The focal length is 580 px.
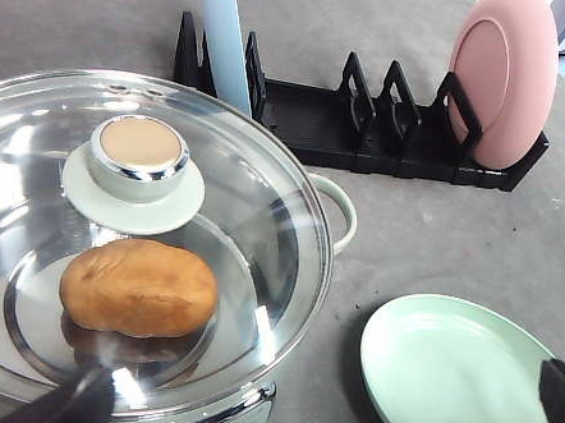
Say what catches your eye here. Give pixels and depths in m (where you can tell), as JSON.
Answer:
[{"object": "potato", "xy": [138, 289], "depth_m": 0.360}, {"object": "glass lid", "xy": [104, 253]}, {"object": "pink plate", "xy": [505, 74], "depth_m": 0.578}, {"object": "black dish rack", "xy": [345, 124], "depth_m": 0.673}, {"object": "green plate", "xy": [454, 385], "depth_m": 0.485}, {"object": "counter", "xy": [448, 240], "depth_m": 0.610}]

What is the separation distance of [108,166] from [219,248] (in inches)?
6.81

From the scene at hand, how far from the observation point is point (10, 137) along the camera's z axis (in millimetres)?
379

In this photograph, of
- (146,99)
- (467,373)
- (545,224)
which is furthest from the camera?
(545,224)

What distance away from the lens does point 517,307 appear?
57.3cm

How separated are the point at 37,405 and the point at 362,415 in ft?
1.282

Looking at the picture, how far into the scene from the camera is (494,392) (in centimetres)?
48.9

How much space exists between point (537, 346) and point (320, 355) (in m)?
0.207

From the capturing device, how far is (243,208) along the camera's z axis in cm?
43.3

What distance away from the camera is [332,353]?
480 mm

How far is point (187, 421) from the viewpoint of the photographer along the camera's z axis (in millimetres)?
283

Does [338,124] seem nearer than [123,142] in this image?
No

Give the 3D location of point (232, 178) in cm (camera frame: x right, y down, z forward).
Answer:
(-3.7, -2.4, 43.1)

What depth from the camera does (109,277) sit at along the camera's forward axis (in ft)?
1.181

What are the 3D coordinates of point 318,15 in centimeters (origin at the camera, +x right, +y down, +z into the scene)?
(5.3, -28.0, 84.6)

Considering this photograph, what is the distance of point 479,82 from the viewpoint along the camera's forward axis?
62.8 centimetres

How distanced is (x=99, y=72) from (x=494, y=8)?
417mm

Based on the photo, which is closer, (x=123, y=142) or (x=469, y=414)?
(x=123, y=142)
